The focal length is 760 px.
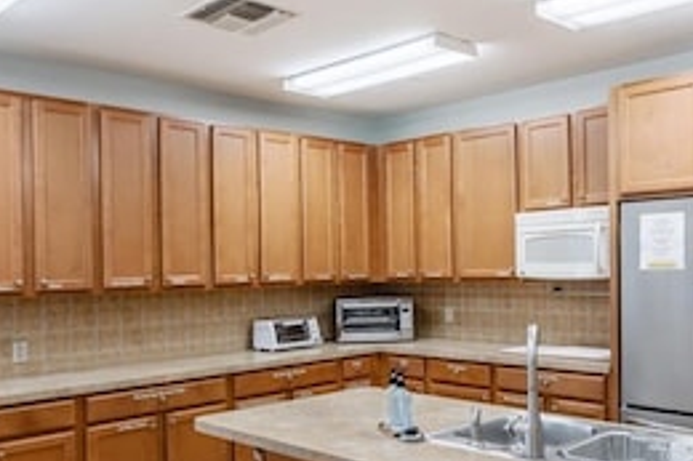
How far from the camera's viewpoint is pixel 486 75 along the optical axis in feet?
17.0

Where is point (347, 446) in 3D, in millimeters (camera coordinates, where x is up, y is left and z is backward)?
(-741, -9, -2510)

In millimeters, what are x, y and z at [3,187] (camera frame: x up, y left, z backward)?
(195, 1795, -4203)

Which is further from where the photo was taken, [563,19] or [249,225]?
[249,225]

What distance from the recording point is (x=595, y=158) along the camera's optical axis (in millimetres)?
4771

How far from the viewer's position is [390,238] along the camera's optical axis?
235 inches

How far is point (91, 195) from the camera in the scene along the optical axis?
14.9 feet

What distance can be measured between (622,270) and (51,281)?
3152 millimetres

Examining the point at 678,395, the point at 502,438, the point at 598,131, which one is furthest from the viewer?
the point at 598,131

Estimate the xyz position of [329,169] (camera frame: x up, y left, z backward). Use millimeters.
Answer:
(426, 112, -5808)

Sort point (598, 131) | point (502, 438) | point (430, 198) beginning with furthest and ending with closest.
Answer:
point (430, 198)
point (598, 131)
point (502, 438)

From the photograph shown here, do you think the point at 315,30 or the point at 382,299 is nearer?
the point at 315,30

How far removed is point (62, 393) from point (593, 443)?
2.74 m

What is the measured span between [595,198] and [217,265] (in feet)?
8.12

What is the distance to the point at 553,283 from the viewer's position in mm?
5228

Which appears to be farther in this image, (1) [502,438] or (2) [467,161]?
(2) [467,161]

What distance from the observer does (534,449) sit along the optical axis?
7.68 ft

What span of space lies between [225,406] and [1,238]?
155cm

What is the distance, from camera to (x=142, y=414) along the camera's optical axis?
13.9 ft

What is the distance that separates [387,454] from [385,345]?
3360 mm

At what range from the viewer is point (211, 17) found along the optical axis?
13.1 ft

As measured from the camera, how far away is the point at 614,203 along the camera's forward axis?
4.17 m

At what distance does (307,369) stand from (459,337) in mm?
1414
